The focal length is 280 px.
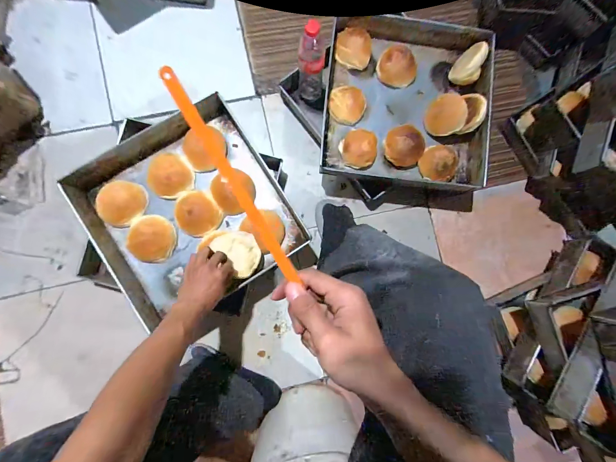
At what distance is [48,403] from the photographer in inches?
27.84

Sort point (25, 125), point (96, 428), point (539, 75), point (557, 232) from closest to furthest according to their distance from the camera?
point (96, 428) < point (25, 125) < point (557, 232) < point (539, 75)

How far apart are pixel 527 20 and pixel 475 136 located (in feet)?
1.444

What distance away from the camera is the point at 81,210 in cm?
63.3

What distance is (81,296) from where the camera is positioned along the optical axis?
0.774m

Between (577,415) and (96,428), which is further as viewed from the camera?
(577,415)

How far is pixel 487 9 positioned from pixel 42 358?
5.364 ft

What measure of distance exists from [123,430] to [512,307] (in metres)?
0.919

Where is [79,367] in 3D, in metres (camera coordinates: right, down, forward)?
(-0.600, 0.357, 0.744)

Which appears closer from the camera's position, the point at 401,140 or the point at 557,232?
the point at 401,140

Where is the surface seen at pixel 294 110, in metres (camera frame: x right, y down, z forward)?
(-0.038, -0.347, 0.819)

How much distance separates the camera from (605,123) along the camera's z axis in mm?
619

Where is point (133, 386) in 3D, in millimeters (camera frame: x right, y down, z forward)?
(-207, 184, 337)

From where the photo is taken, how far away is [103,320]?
777 mm

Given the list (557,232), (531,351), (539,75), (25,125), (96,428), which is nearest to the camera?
(96,428)

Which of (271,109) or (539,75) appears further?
(539,75)

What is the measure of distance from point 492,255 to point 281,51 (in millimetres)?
851

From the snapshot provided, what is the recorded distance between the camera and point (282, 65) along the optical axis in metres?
0.837

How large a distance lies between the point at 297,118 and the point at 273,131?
81mm

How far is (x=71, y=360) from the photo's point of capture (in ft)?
2.439

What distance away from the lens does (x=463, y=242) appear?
0.844m

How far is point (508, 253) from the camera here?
96.6 cm

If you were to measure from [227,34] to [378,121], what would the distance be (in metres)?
0.552
